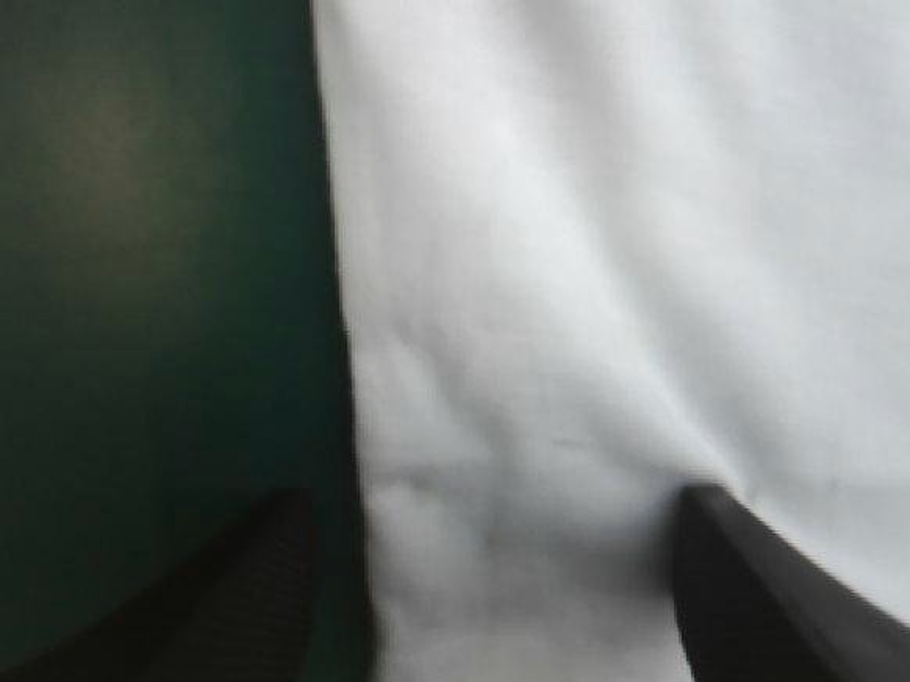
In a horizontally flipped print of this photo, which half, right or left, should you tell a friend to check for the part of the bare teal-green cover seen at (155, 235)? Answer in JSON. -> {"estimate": "right"}
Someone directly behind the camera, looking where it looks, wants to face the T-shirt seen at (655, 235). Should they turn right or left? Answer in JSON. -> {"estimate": "right"}
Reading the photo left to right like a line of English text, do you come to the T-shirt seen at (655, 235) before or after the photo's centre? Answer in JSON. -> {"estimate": "after"}
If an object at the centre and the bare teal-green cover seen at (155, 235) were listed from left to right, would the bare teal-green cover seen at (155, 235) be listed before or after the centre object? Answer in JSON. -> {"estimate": "before"}
